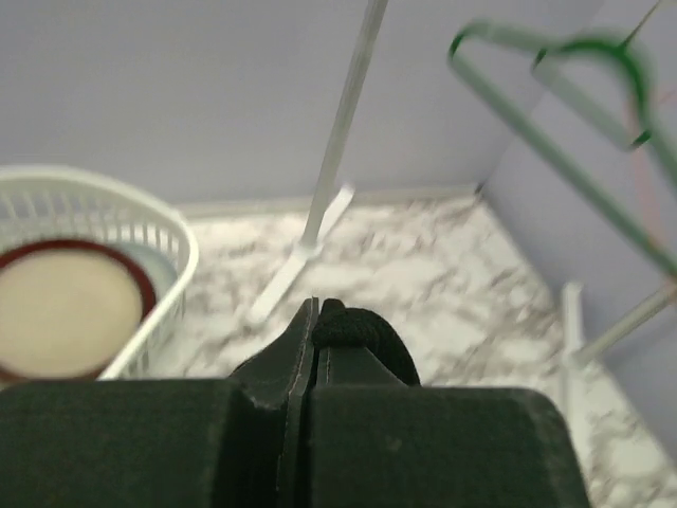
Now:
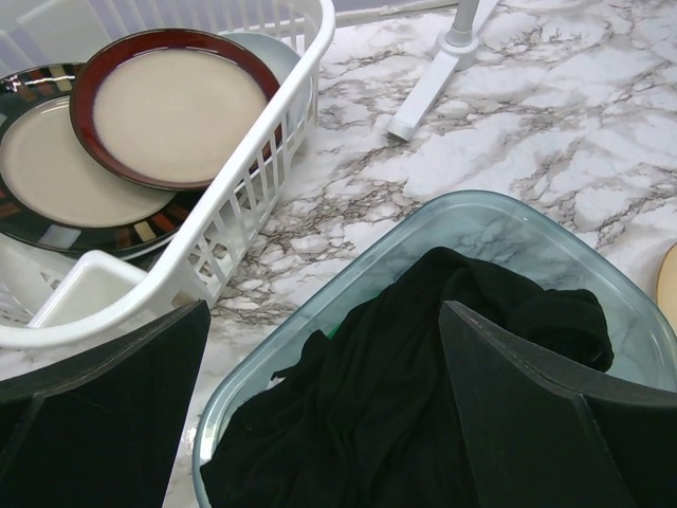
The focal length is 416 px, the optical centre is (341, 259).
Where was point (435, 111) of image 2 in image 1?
[284, 302]
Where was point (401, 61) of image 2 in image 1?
[263, 256]
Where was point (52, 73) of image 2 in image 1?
out of view
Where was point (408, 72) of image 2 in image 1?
[268, 266]
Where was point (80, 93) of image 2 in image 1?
out of view
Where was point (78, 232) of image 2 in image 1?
out of view
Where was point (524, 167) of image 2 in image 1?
hidden
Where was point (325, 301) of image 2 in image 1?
hidden
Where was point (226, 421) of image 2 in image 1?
out of view
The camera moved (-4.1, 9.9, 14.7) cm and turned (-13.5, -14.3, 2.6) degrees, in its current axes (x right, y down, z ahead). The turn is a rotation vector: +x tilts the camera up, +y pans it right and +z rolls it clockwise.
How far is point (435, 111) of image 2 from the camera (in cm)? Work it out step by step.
Match in image 1: (284, 302)
Lens distortion: small
With the camera's turn undone = (284, 302) rotated by (13.5, 14.3, -2.6) degrees = (389, 203)
Disparity in y = 203 - 111 = 92 px
Pixels from centre = 203 - 259 = -56 px
Depth = (focal length * move down - pixels from centre * move ahead) / disparity = (416 * 9.9 - (-56) * 14.7) / 92 = (4118.4 - (-823.2)) / 92 = 4941.6 / 92 = 53.7 cm
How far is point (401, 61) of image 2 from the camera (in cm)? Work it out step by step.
Match in image 1: (263, 256)
Lens distortion: small
With the camera's turn undone = (263, 256) rotated by (13.5, 14.3, -2.6) degrees = (365, 158)
Disparity in y = 158 - 61 = 97 px
Pixels from centre = 158 - 259 = -101 px
Depth = (focal length * move down - pixels from centre * move ahead) / disparity = (416 * 9.9 - (-101) * 14.7) / 97 = (4118.4 - (-1484.7)) / 97 = 5603.1 / 97 = 57.8 cm
